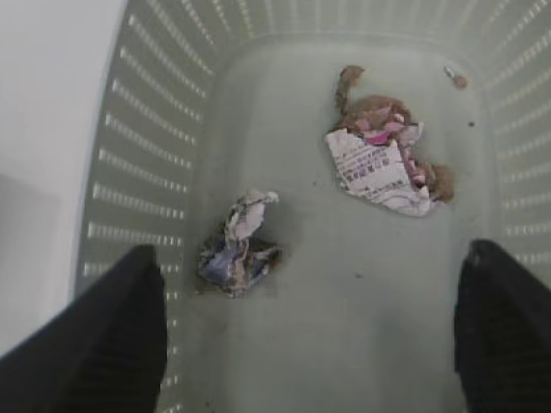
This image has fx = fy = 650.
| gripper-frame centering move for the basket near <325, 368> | right 8mm; down 126mm |
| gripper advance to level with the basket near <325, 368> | 100mm |
